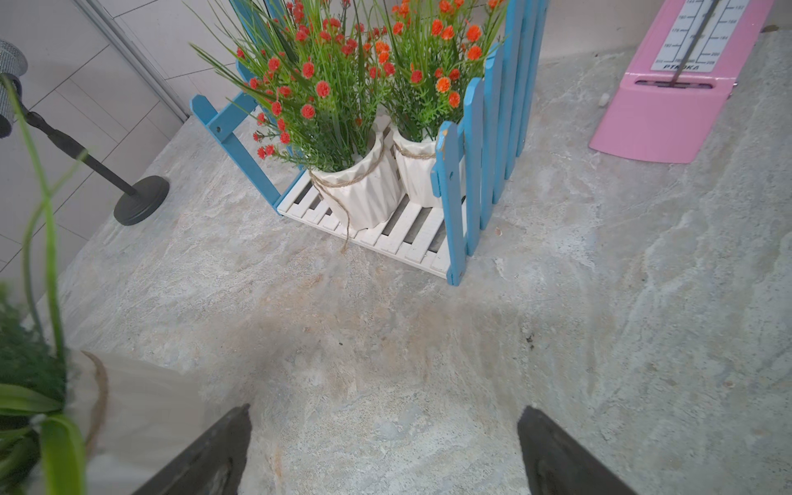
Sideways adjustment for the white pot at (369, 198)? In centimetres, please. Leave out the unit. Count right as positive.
-2.0

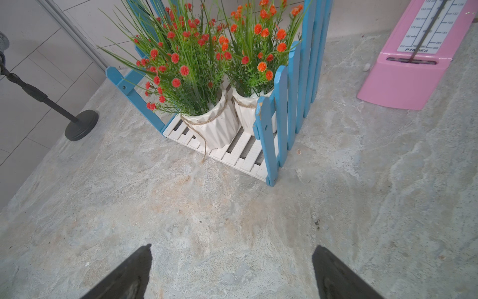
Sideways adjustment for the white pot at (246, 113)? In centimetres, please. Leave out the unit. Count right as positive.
+2.0

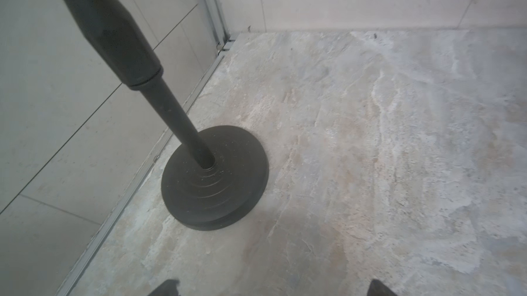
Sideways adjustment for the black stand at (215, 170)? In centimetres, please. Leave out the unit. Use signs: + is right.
-5.9

